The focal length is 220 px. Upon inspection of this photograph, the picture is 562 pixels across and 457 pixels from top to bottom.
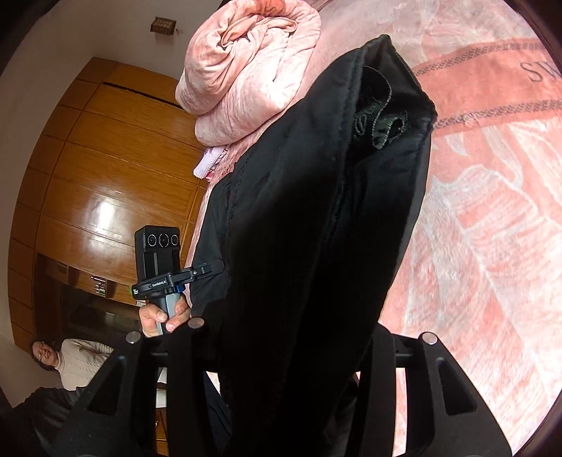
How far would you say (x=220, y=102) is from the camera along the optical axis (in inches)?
25.64

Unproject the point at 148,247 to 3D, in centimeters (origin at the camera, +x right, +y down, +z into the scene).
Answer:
(-21.4, 2.8, 29.7)

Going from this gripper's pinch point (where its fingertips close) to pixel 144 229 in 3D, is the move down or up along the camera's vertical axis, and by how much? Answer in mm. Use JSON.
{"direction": "up", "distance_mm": 38}

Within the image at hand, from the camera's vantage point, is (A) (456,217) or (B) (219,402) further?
(B) (219,402)

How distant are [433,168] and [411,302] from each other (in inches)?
5.31

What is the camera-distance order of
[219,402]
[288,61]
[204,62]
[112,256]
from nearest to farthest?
[219,402], [204,62], [288,61], [112,256]

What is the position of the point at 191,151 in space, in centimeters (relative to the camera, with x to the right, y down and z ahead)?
(-99.3, -86.5, 211.1)

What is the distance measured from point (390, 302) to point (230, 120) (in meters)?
0.722

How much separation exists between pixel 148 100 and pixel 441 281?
2.773m

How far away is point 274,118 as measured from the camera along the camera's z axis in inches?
23.36

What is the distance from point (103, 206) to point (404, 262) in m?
2.369

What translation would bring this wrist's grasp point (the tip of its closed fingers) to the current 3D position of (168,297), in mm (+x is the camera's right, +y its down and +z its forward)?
(-183, 72, 170)

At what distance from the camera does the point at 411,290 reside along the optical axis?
16.9 cm

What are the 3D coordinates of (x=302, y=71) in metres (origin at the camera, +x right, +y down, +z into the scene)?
(0.063, -0.475, 0.518)

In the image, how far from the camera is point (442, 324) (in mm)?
131

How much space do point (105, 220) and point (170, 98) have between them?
1.537 metres

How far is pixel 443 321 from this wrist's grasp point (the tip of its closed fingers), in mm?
140

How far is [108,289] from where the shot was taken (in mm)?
1732

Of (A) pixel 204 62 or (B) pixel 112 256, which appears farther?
(B) pixel 112 256

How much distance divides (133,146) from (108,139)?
1.107 ft

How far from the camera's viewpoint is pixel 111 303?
2.048 metres

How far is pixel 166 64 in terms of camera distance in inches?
66.02

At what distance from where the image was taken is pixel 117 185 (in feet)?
5.464

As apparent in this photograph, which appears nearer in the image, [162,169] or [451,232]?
[451,232]

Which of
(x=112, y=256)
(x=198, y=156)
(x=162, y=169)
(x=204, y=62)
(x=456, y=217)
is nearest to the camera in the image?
(x=456, y=217)

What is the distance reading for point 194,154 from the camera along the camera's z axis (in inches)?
83.98

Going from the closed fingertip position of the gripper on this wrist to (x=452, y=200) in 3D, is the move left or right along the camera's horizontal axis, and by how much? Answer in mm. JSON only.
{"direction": "right", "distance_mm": 155}
